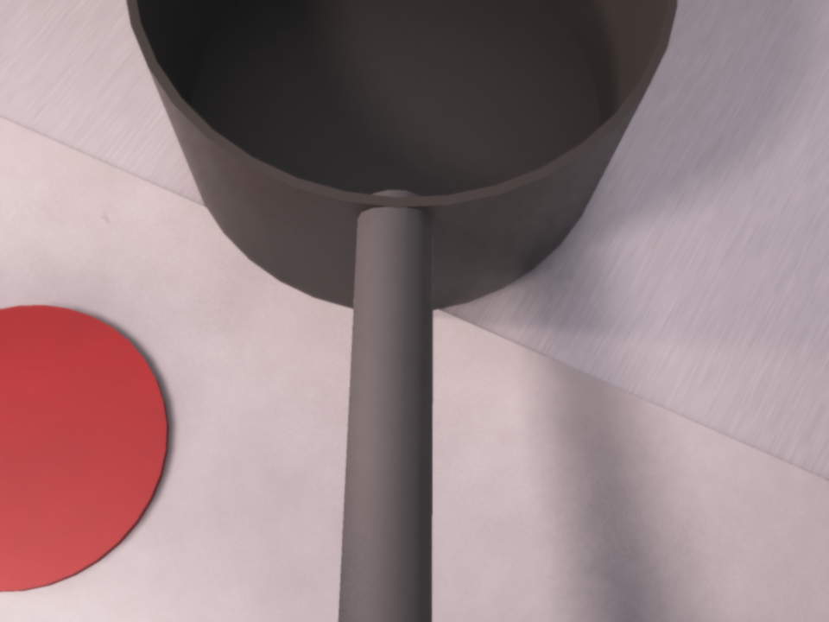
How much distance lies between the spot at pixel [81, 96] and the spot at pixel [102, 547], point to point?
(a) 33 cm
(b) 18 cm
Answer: (b) 18 cm
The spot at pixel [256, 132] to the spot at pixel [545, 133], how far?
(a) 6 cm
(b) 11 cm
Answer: (b) 11 cm
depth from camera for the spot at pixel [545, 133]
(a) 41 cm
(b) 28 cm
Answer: (a) 41 cm
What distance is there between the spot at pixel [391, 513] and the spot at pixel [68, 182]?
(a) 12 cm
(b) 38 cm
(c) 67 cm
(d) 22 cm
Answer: (d) 22 cm
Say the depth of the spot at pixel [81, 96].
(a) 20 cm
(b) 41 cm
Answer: (b) 41 cm
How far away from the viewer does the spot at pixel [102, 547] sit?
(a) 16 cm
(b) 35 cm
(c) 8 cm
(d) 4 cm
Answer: (b) 35 cm
